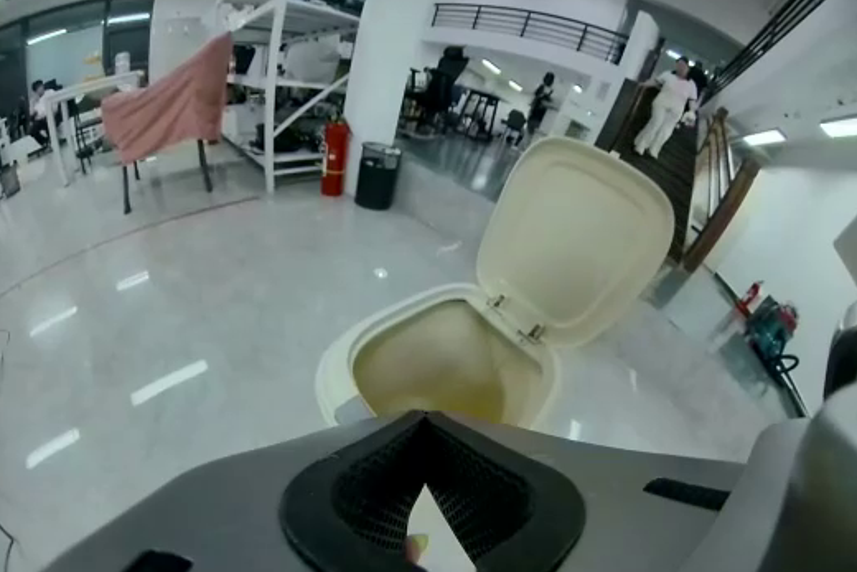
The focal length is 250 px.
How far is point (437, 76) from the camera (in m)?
2.282
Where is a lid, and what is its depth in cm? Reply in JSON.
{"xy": [579, 234], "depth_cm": 25.1}
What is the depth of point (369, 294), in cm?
85.9
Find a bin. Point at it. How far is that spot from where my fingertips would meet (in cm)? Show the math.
Where the fingertips would meet: pixel (434, 403), depth ≈ 11.0 cm
Bin: pixel (381, 160), depth ≈ 122.3 cm
Ahead = object depth − fingertip depth = 122.3 − 11.0 = 111.3 cm
Right of the fingertips ≈ -19.8 cm
Down from the fingertips ≈ -73.5 cm
Distance = √(ahead² + right² + down²) = √(111.3² + (-19.8)² + (-73.5)²) = 134.8 cm
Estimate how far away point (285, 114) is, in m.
1.605
